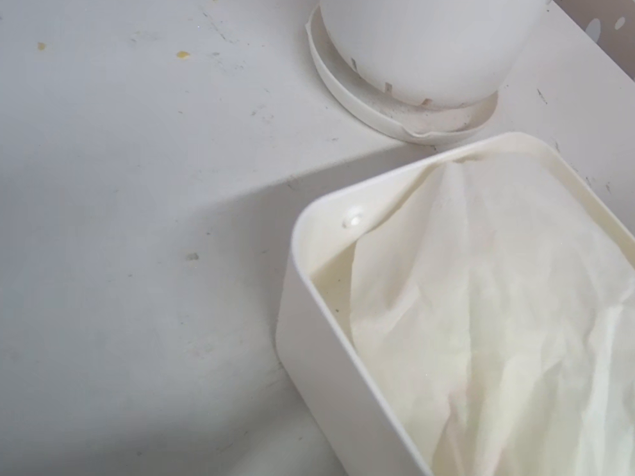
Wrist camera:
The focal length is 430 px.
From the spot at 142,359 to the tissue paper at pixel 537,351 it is 127mm.
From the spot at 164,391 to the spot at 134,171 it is 90mm.
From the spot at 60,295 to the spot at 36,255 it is 17mm.
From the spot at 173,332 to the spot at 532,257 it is 124mm.
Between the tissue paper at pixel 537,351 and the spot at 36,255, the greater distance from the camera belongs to the spot at 36,255.
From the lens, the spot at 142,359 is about 160mm away.
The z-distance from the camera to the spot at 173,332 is 167mm.
